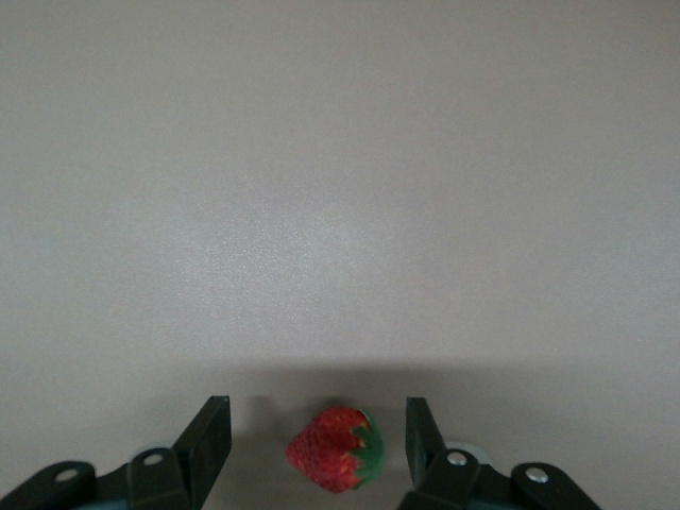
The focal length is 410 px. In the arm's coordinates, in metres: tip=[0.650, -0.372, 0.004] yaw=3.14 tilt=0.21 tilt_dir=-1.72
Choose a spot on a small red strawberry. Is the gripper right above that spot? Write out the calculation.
Small red strawberry: at (338, 452)
Spot straight below the gripper: (317, 415)
Offset right in the image ≈ 0.008 m
Offset up in the image ≈ -0.011 m
Image right, in the arm's axes = (cos(yaw), sin(yaw)) = (cos(3.14), sin(3.14)) = (-1.000, 0.002)
Image up, in the arm's axes = (-sin(yaw), cos(yaw)) = (-0.002, -1.000)
Move = offset right × image right + offset up × image up = 0.008 × (-1.000, 0.002) + (-0.011) × (-0.002, -1.000) = (-0.008, 0.011) m
New position = tip + move = (0.650, -0.372) + (-0.008, 0.011) = (0.642, -0.361) m
Distance to move = √((-0.008)² + 0.011²) = 0.014 m
Lined up (within 0.02 m)? 0.014 < 0.02, so yes
